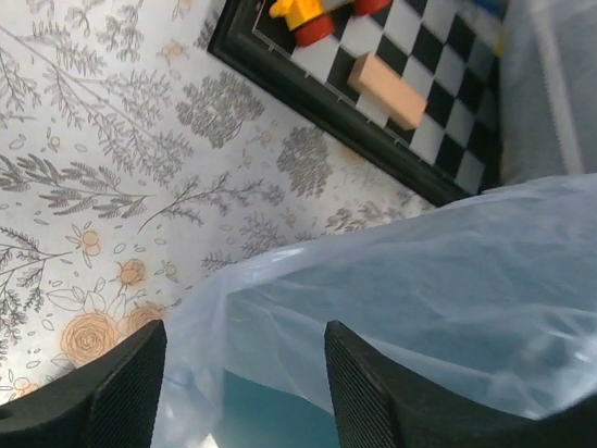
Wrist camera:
If the bag seen at (521, 290) gets towed away from the middle of the image, which side goes first, left or right?
(A) right (B) left
Answer:
(A) right
From the camera's view, to sweep the wooden block seen at (374, 78) away from the gripper, do you sweep to the right?
(A) yes (B) no
Answer:
(A) yes
Seen from the wrist camera, if the gripper carried a box over to the wooden block seen at (374, 78), which way would the gripper move, left or right?
(A) right (B) left
Answer:
(A) right
